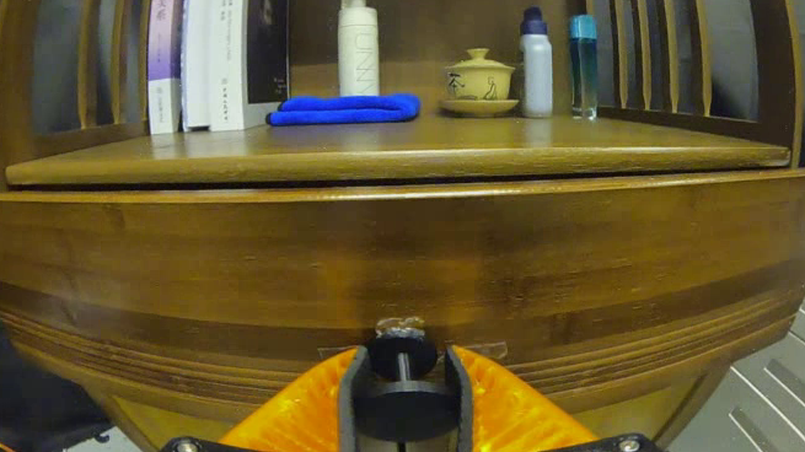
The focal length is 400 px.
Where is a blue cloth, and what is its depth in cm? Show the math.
Position in the image: (354, 108)
Endpoints: (273, 111), (419, 105)
Apparent size = sqrt((419 - 273)^2 + (111 - 105)^2) = 146 px
True size: about 13.7 cm
Distance = focal length * true size / apparent size = 400 * 13.7 / 146 = 37.5 cm
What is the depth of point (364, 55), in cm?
39.0
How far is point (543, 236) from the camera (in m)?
0.157
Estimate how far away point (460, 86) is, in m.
0.392
